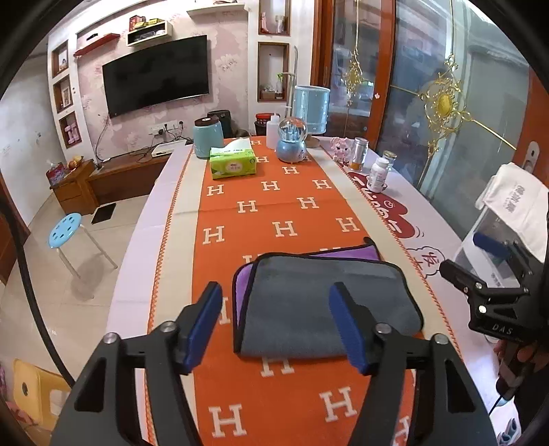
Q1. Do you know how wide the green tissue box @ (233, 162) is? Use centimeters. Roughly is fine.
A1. 13 cm.

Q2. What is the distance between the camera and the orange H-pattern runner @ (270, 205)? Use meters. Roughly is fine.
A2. 0.51 m.

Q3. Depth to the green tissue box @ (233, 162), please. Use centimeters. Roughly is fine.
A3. 57 cm.

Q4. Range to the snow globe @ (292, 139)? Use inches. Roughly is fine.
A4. 25 in.

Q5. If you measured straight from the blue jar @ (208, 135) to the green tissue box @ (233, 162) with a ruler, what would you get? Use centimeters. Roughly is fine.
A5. 18 cm.

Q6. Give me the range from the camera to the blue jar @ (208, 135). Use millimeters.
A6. 643 mm.

